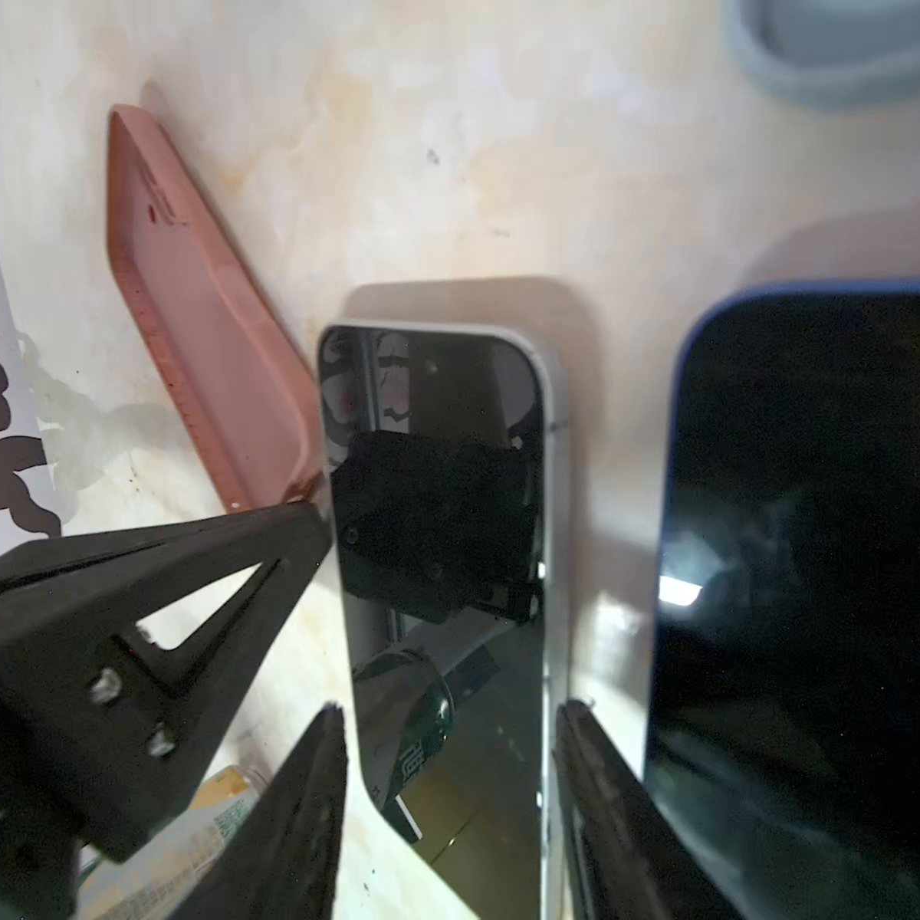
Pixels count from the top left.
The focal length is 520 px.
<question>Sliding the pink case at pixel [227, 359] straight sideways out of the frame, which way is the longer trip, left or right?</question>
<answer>right</answer>
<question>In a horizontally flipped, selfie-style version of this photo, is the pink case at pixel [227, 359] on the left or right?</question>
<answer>right</answer>
